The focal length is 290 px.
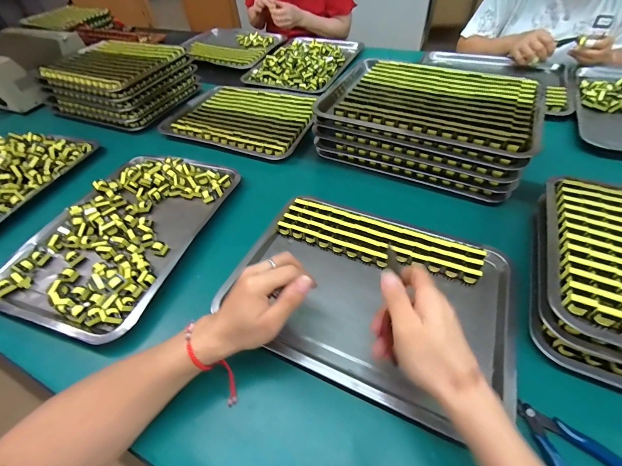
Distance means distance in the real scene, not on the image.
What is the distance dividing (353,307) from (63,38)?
122.9cm

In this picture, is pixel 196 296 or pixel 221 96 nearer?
pixel 196 296

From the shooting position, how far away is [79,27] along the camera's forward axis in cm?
122.1

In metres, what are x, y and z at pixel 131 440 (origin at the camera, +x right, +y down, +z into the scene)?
(-0.190, 0.220, 0.310)

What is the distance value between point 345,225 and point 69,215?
0.50 m

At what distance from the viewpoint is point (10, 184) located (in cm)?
60.2

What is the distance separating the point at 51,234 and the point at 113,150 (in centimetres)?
31.2

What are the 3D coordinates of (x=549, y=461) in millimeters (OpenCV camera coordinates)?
(233, 223, 287)

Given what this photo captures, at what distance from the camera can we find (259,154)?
668 millimetres

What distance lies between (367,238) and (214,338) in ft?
0.91

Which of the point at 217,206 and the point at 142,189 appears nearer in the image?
the point at 217,206

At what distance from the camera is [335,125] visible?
0.59 metres

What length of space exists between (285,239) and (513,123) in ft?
1.39

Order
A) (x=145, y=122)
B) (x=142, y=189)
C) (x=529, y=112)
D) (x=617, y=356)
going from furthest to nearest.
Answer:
(x=145, y=122)
(x=142, y=189)
(x=529, y=112)
(x=617, y=356)

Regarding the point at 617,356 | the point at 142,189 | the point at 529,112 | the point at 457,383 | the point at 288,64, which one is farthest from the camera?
the point at 288,64

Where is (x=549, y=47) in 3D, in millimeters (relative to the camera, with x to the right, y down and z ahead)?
(629, -489, 773)

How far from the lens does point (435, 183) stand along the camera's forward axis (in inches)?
22.64

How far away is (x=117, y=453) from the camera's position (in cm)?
30.9

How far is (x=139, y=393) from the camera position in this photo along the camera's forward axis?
0.30m

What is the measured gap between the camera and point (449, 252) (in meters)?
0.45

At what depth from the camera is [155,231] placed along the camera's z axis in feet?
1.78

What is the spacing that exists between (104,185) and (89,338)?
33.6 centimetres

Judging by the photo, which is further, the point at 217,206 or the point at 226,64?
the point at 226,64
